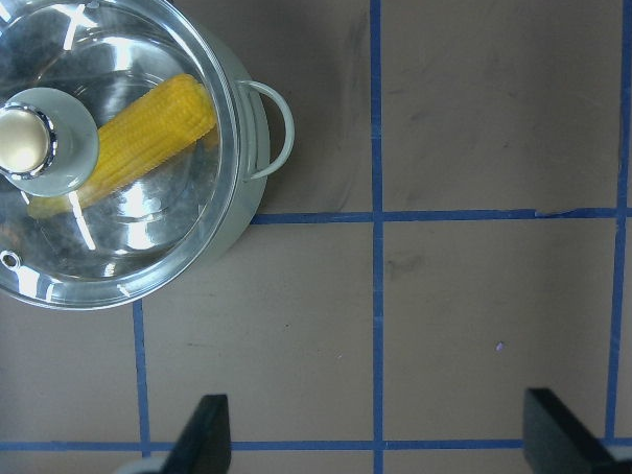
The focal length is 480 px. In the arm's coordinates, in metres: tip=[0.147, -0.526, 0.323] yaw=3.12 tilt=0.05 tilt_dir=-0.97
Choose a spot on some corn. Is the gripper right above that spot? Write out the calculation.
Corn: pixel (172, 116)
Spot straight below the gripper: (359, 265)
Offset right in the image ≈ -0.144 m
Offset up in the image ≈ 0.133 m
Image right, in the arm's axes = (cos(yaw), sin(yaw)) = (cos(3.12), sin(3.12)) = (-1.000, 0.022)
Image up, in the arm's axes = (-sin(yaw), cos(yaw)) = (-0.022, -1.000)
Move = offset right · image right + offset up · image up = -0.144 · (-1.000, 0.022) + 0.133 · (-0.022, -1.000) = (0.141, -0.136) m
Target = tip + move = (0.147, -0.526) + (0.141, -0.136) = (0.288, -0.662) m
Distance to move = √(0.141² + (-0.136)²) = 0.196 m
Lined up (within 0.02 m)? 0.196 ≥ 0.02, so no
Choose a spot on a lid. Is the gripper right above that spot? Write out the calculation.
Lid: pixel (89, 41)
Spot straight below the gripper: (359, 265)
Offset right in the image ≈ -0.220 m
Offset up in the image ≈ 0.199 m
Image right, in the arm's axes = (cos(yaw), sin(yaw)) = (cos(3.12), sin(3.12)) = (-1.000, 0.022)
Image up, in the arm's axes = (-sin(yaw), cos(yaw)) = (-0.022, -1.000)
Move = offset right · image right + offset up · image up = -0.220 · (-1.000, 0.022) + 0.199 · (-0.022, -1.000) = (0.216, -0.204) m
Target = tip + move = (0.147, -0.526) + (0.216, -0.204) = (0.363, -0.730) m
Distance to move = √(0.216² + (-0.204)²) = 0.297 m
Lined up (within 0.02 m)? 0.297 ≥ 0.02, so no
